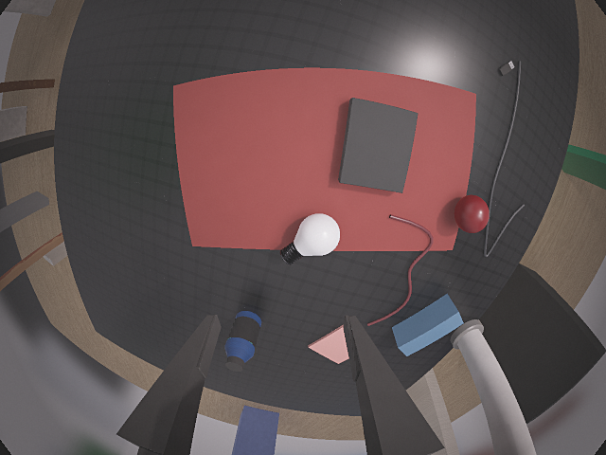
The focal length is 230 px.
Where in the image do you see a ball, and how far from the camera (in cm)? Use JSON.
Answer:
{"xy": [472, 213], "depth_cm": 25.5}

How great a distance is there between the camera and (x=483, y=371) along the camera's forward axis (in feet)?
0.962

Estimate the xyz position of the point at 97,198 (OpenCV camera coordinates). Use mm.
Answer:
(-414, -58, 329)

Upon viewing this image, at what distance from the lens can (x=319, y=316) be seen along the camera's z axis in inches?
15.88

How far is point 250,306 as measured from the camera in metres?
0.403

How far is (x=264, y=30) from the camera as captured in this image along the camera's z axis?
0.220m

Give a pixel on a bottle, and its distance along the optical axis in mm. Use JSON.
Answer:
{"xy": [242, 339], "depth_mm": 346}

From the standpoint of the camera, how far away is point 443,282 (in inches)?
14.29

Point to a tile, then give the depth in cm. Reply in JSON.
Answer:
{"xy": [332, 346], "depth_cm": 43.3}

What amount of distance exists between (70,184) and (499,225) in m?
0.878

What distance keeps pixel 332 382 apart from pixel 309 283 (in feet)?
1.158

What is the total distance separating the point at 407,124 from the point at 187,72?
30.4cm

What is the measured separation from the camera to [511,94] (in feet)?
0.709

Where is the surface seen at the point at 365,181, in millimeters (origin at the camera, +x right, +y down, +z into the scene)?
(79, -58, 277)

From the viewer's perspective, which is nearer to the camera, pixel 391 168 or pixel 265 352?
pixel 391 168

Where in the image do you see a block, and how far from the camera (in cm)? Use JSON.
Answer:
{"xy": [427, 325], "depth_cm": 35.3}

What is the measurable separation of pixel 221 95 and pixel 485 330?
221.0 centimetres

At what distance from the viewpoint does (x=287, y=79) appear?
0.814 feet

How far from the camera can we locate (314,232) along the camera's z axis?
0.277m

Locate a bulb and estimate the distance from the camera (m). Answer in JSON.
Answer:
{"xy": [312, 238], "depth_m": 0.278}

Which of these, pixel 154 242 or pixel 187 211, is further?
pixel 154 242

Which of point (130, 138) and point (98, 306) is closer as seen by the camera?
point (130, 138)

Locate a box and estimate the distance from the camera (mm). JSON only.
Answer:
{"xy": [377, 145], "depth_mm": 258}
